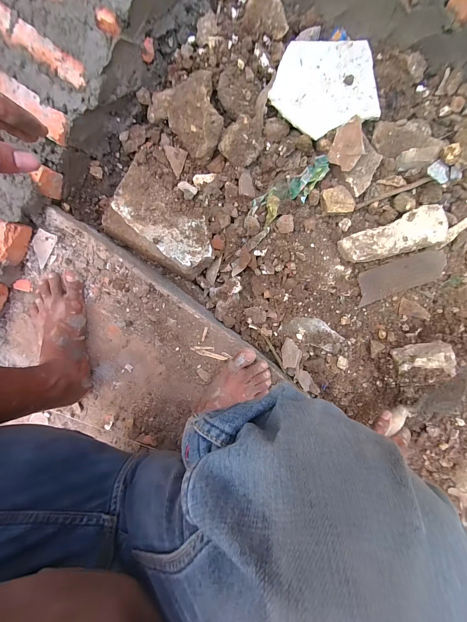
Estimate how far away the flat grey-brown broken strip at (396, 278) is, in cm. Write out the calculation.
Edges: (360, 290), (446, 259)
Actual size ~ 16.3 cm
Size in the image = sqrt((446 - 360)**2 + (290 - 259)**2) = 91 px
Focal length ~ 270 px
Depth = focal length * actual size / size in the image = 270 * 16.3 / 91 = 48.4 cm
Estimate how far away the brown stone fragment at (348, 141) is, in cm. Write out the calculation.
Edges: (360, 119), (341, 170)
Actual size ~ 8.9 cm
Size in the image = sqrt((360 - 341)**2 + (170 - 119)**2) = 54 px
Depth = focal length * actual size / size in the image = 270 * 8.9 / 54 = 44.5 cm
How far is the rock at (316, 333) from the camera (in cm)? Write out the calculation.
Edges: (282, 324), (344, 344)
Actual size ~ 12.4 cm
Size in the image = sqrt((344 - 282)**2 + (344 - 324)**2) = 65 px
Depth = focal length * actual size / size in the image = 270 * 12.4 / 65 = 51.5 cm
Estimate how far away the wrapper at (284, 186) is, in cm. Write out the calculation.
Edges: (248, 215), (329, 163)
Actual size ~ 16.3 cm
Size in the image = sqrt((329 - 248)**2 + (215 - 163)**2) = 96 px
Depth = focal length * actual size / size in the image = 270 * 16.3 / 96 = 45.8 cm
